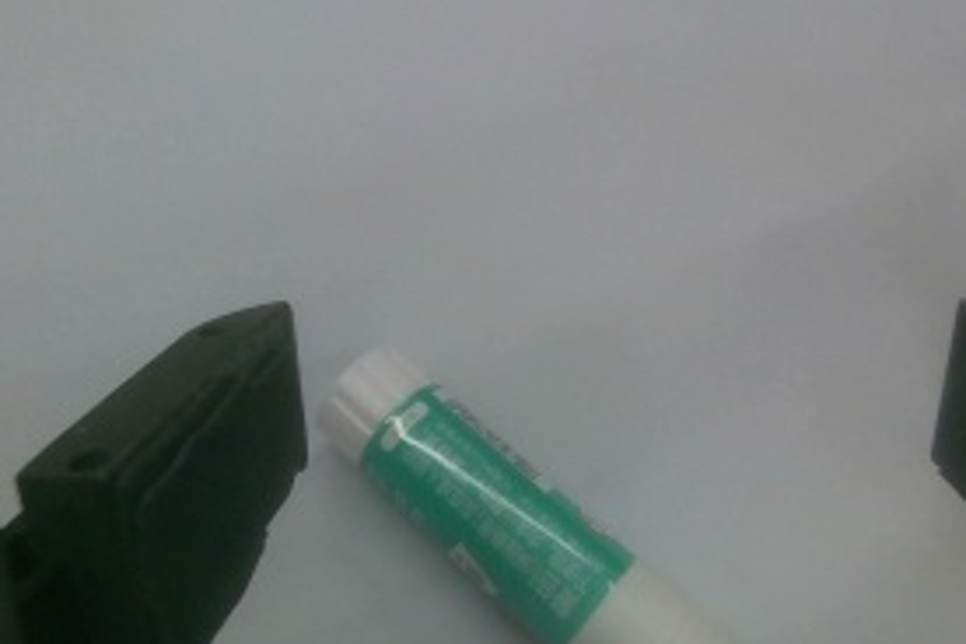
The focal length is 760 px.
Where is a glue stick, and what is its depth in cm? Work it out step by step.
Pixel: (614, 621)
Edge pixels: (480, 587), (563, 497)
Size in the image = √((563 - 480)² + (587 - 497)²) = 122 px
Physical size ≈ 2.4 cm
Depth = focal length · physical size / size in the image = 760 · 2.4 / 122 = 15.0 cm
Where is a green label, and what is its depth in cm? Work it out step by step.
Pixel: (523, 544)
Edge pixels: (387, 422), (597, 607)
Size in the image = √((597 - 387)² + (607 - 422)²) = 280 px
Physical size ≈ 5.5 cm
Depth = focal length · physical size / size in the image = 760 · 5.5 / 280 = 14.9 cm
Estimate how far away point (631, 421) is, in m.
0.193
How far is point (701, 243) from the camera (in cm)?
23.3
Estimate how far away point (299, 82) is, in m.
0.242
